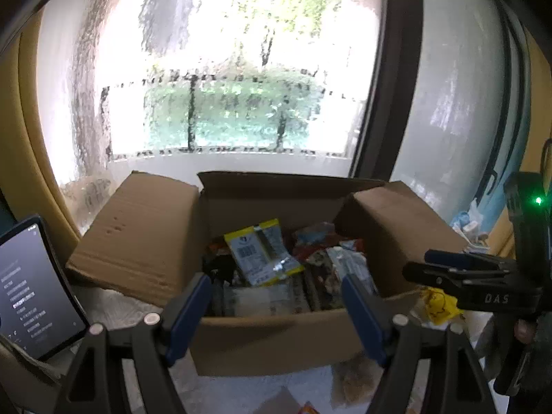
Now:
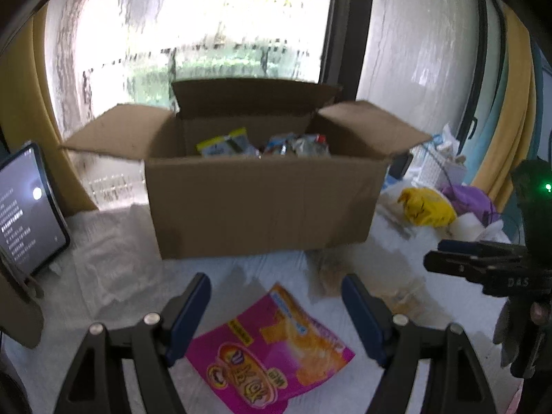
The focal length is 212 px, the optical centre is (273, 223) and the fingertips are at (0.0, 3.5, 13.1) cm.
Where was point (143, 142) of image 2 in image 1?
[173, 264]
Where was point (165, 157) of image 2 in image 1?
[196, 266]
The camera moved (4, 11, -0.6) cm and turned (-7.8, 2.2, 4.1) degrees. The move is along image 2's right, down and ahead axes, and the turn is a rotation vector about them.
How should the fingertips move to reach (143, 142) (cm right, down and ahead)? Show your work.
Same point in image 1: (173, 264)
Lens distortion: too large to triangulate
Estimated depth ≈ 17.9 cm
Right of the camera ≈ -13.6 cm
Down from the camera ≈ -8.4 cm
From the fingertips = (right, down, depth) - fingertips = (-13.6, -8.4, 17.9) - (0.0, 3.5, 13.1) = (-13.6, -11.9, 4.8) cm
Between the fingers? no
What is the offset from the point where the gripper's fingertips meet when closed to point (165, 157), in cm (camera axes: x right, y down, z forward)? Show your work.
Same point in image 1: (196, 266)
Lens distortion: too large to triangulate
Estimated depth ≈ 23.5 cm
Right of the camera ≈ -13.8 cm
Down from the camera ≈ -8.4 cm
From the fingertips = (right, down, depth) - fingertips = (-13.8, -8.4, 23.5) - (0.0, 3.5, 13.1) = (-13.8, -11.9, 10.4) cm
Between the fingers? no
